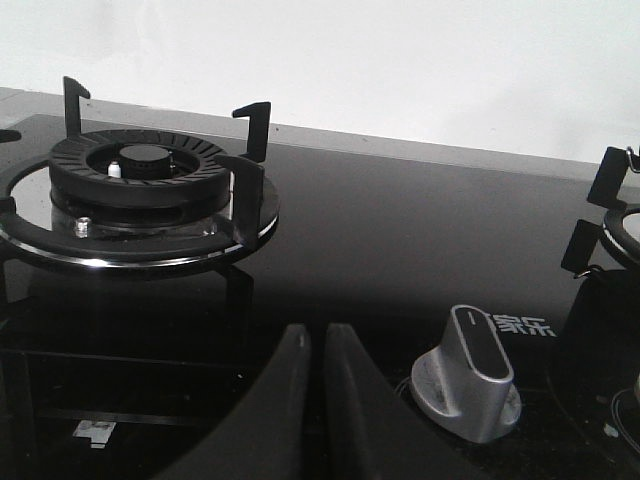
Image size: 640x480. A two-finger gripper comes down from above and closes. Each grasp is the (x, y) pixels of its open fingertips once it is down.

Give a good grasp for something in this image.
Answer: [[377, 360], [537, 426]]

